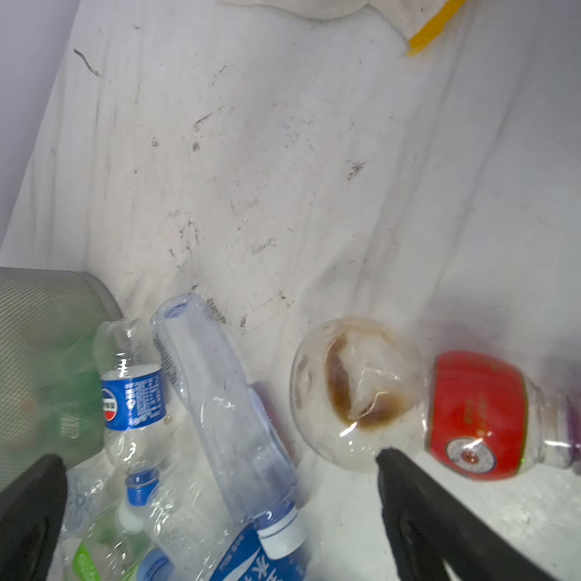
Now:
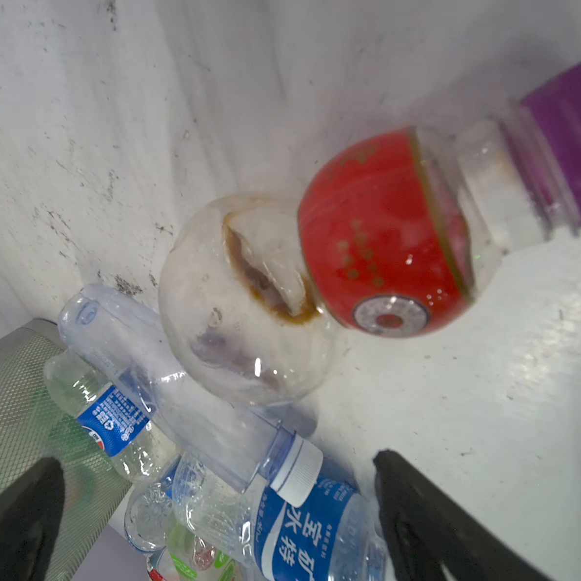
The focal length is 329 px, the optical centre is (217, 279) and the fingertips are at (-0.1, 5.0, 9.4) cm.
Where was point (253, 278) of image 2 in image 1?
[337, 372]
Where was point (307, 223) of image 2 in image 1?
[444, 378]
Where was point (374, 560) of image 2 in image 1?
out of view
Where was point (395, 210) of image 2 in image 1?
[499, 406]
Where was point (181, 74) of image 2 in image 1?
[375, 232]
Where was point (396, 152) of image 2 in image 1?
[510, 377]
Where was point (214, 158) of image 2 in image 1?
[361, 288]
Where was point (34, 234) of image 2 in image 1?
[157, 224]
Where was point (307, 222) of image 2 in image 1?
[443, 377]
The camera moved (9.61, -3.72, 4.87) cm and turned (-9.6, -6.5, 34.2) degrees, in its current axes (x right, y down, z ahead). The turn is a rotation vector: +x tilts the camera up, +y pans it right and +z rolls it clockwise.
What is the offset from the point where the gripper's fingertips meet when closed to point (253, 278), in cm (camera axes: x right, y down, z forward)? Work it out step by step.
In image 1: (337, 372)
Lens distortion: small
Corrected for the turn = (337, 372) rotated by (9.6, 6.5, -34.2) degrees = (395, 224)
Disparity in x = 395 − 253 = 142 px
Pixels from centre = 395 − 217 = 178 px
Depth = (focal length × move right − pixels from centre × move ahead) / disparity = (329 × 9.61 − 178 × 4.87) / 142 = (3161.69 − 866.86) / 142 = 2294.83 / 142 = 16.2 cm
Right of the camera = (x − centre x) × depth / focal length = (253 − 217) × 16.2 / 329 = 1.8 cm
Down from the camera = (y − centre y) × depth / focal length = (278 − 279) × 16.2 / 329 = 0.0 cm
Offset = (right, down, depth) − fingertips = (1.8, 0.0, 16.2) − (-0.1, 5.0, 9.4) = (1.9, -5.0, 6.8) cm
Is that point where the fingertips would close? no
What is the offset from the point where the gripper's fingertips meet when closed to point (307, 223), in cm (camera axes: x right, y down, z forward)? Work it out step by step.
In image 1: (444, 378)
Lens distortion: small
Corrected for the turn = (444, 378) rotated by (9.6, 6.5, -34.2) degrees = (504, 162)
Disparity in x = 504 − 307 = 197 px
Pixels from centre = 504 − 217 = 287 px
Depth = (focal length × move right − pixels from centre × move ahead) / disparity = (329 × 9.61 − 287 × 4.87) / 197 = (3161.69 − 1397.69) / 197 = 1764 / 197 = 9.0 cm
Right of the camera = (x − centre x) × depth / focal length = (307 − 217) × 9.0 / 329 = 2.5 cm
Down from the camera = (y − centre y) × depth / focal length = (223 − 279) × 9.0 / 329 = -1.5 cm
Offset = (right, down, depth) − fingertips = (2.5, -1.5, 9.0) − (-0.1, 5.0, 9.4) = (2.6, -6.5, -0.4) cm
Is that point where the fingertips would close? no
